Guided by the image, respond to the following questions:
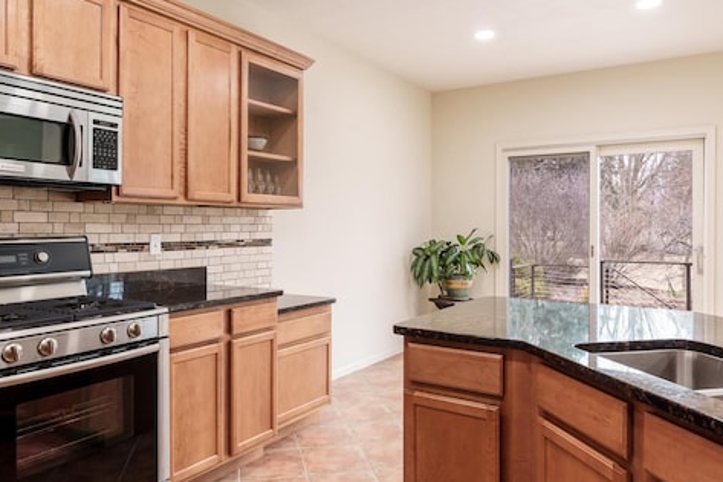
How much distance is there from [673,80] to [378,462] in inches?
164

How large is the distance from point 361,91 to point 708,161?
303 cm

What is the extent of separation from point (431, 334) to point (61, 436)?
4.53 ft

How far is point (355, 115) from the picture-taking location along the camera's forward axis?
196 inches

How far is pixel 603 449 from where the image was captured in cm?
154

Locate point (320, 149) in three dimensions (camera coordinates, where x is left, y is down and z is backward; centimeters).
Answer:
(33, -73, -453)

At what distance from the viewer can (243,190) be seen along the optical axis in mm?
3300

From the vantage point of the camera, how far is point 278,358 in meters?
3.25

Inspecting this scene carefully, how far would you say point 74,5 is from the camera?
242 centimetres

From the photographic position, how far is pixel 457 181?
619 cm

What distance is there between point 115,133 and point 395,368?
11.3 ft

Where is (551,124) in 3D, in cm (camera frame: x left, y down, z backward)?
(-185, -114, -562)

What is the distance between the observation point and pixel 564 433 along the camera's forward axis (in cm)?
170

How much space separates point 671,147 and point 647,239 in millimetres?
841

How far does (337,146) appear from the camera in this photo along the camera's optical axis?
15.5 feet

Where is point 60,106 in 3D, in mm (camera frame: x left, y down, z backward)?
(1254, -560, -2378)

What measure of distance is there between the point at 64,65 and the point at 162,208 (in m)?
0.97

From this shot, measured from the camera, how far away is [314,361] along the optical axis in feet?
11.6

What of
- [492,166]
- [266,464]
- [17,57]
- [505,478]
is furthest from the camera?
[492,166]

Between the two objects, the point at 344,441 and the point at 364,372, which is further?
the point at 364,372

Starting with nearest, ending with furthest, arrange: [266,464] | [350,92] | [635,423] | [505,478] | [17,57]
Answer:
[635,423] → [505,478] → [17,57] → [266,464] → [350,92]

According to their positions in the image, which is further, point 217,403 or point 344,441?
point 344,441

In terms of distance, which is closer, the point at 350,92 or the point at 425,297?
the point at 350,92
